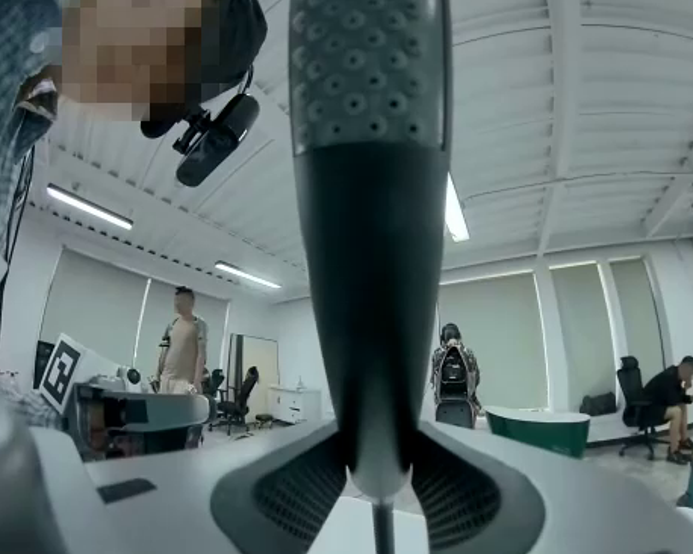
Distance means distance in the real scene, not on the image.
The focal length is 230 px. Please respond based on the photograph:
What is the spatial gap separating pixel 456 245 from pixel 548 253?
162.0 centimetres

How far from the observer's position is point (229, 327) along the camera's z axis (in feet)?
15.980

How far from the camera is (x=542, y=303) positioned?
2820mm

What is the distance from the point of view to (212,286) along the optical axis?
191.99 inches

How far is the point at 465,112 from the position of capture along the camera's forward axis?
1.605 meters

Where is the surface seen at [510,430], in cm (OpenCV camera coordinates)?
(195.7, 183.2, 195.2)

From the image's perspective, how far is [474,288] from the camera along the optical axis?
3.658m

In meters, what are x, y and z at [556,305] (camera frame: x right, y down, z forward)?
(3.227, 0.350, 2.666)

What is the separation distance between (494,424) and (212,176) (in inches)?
176.54

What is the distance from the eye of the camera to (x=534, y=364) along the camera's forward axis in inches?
104.79

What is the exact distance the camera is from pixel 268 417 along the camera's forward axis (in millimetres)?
4184

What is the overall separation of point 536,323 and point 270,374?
539.2 cm

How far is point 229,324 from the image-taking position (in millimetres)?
4897

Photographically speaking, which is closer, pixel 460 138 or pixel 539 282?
pixel 460 138

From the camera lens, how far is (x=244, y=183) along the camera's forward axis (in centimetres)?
250.7

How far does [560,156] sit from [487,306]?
8.569 feet

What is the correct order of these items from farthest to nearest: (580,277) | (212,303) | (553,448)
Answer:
(212,303)
(580,277)
(553,448)

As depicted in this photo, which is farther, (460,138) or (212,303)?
(212,303)

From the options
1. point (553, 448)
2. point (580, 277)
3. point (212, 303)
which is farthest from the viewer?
point (212, 303)

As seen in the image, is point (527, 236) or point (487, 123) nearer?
point (487, 123)

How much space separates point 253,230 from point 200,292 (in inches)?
96.80

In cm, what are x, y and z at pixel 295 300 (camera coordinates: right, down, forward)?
(-123.6, 55.4, 551.5)

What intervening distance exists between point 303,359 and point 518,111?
525.9cm
